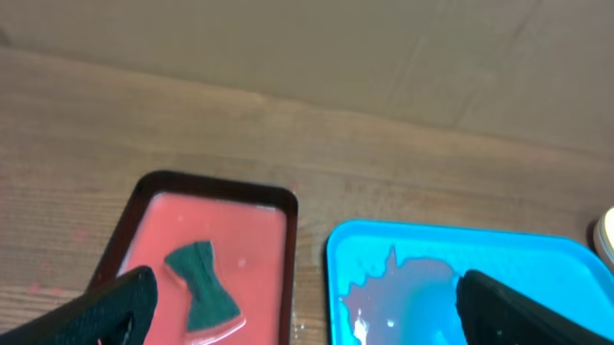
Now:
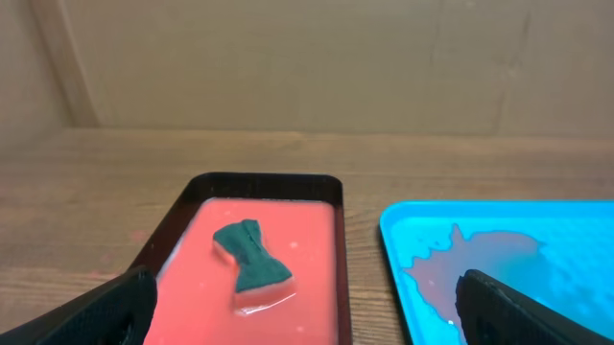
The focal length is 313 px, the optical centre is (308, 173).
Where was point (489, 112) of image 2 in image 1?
[455, 108]
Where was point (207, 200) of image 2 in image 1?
[157, 195]
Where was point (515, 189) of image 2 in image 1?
[453, 205]
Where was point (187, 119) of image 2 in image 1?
[130, 56]
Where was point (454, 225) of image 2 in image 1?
[391, 248]
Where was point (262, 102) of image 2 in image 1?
[222, 54]
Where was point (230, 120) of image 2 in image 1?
[183, 66]
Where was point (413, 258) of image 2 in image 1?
[351, 284]
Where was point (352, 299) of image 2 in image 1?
[292, 328]
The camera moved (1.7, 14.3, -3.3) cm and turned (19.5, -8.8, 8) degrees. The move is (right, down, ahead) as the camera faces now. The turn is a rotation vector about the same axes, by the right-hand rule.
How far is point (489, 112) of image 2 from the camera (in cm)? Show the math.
Same point in image 1: (455, 108)
Lens distortion: small
Corrected for the turn = (455, 108) rotated by (-19.5, 8.8, -8) degrees = (510, 190)
Shift in y = 190 - 112 = 78 px
Pixels from centre = 190 - 173 = 17 px
Depth = (focal length × move down - pixels from centre × move ahead) / shift = (313 × 14.3 - 17 × (-3.3)) / 78 = (4475.9 - (-56.1)) / 78 = 4532 / 78 = 58.1 cm
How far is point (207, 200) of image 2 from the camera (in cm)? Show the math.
Same point in image 1: (157, 195)
Lens distortion: small
Corrected for the turn = (157, 195) rotated by (-19.5, 8.8, -8) degrees = (214, 323)
Shift in y = 323 - 200 = 123 px
Pixels from centre = 323 - 173 = 150 px
Depth = (focal length × move down - pixels from centre × move ahead) / shift = (313 × 14.3 - 150 × (-3.3)) / 123 = (4475.9 - (-495)) / 123 = 4970.9 / 123 = 40.4 cm
